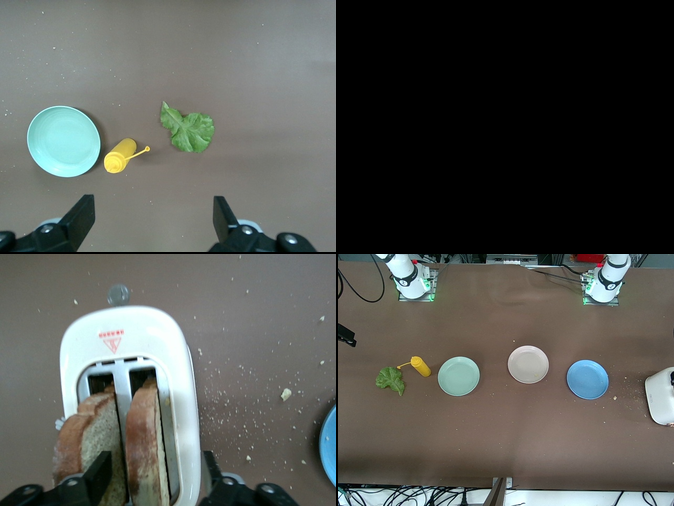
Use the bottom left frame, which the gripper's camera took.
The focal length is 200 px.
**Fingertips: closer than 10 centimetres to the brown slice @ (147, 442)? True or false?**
True

